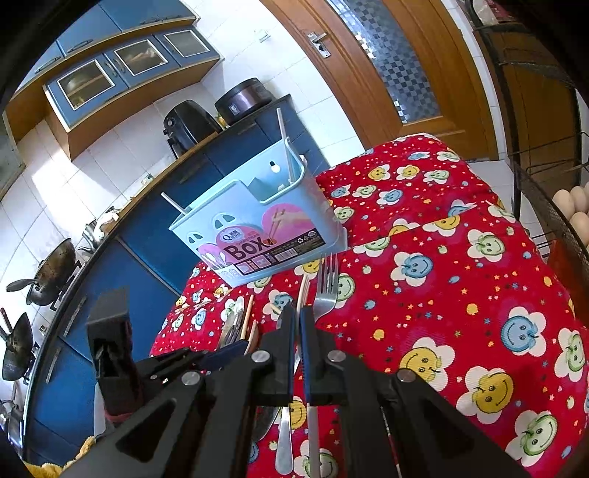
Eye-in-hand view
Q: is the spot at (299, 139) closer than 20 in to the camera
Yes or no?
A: no
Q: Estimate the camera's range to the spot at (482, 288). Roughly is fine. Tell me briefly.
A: Approximately 5 in.
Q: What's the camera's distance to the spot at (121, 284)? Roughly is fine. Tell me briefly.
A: The depth is 21 in.
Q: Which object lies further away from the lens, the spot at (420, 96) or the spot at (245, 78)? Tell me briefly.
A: The spot at (245, 78) is further.
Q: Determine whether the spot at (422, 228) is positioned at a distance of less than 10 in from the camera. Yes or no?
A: yes
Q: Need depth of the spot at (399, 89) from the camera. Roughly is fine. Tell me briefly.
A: About 35 in from the camera.
